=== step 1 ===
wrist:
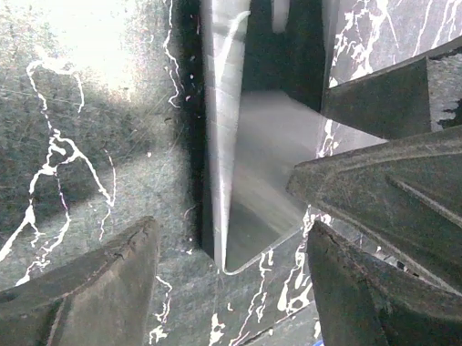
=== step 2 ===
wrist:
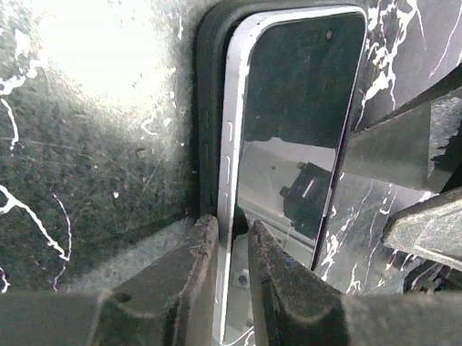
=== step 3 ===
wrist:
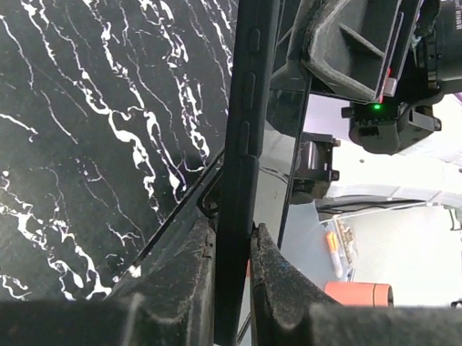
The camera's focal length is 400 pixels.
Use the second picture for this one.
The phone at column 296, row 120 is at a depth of 144 millimeters.
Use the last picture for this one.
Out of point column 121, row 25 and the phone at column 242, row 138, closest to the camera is the phone at column 242, row 138.
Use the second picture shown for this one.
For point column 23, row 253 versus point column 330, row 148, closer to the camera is point column 23, row 253.
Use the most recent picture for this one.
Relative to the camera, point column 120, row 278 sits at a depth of 386 millimeters.
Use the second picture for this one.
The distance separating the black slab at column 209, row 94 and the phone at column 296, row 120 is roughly 37 millimeters.
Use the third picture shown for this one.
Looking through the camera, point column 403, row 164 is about 481 millimeters away.
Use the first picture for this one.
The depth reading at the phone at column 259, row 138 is 195 millimeters.
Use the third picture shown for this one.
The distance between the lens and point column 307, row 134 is 493 millimeters.
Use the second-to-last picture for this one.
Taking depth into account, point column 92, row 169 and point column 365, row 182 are 173 millimeters apart.
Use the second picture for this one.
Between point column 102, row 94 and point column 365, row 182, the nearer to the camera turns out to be point column 102, row 94.
